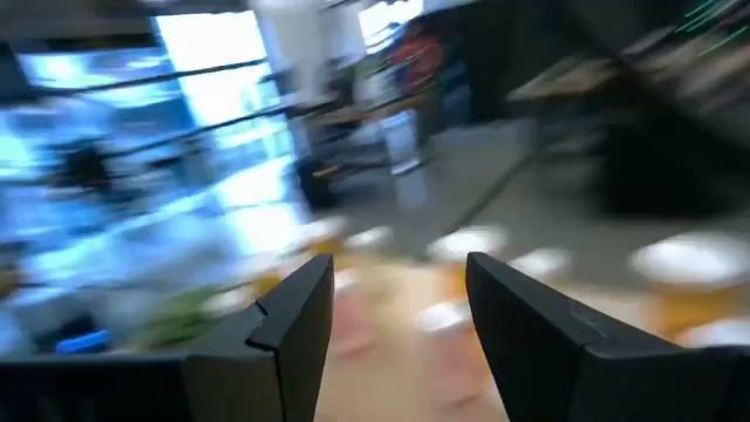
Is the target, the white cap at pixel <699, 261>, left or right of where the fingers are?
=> right
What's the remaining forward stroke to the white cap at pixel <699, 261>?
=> approx. 8.7 centimetres
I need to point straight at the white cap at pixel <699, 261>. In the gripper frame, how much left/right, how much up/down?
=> right by 16.8 centimetres / down by 4.3 centimetres
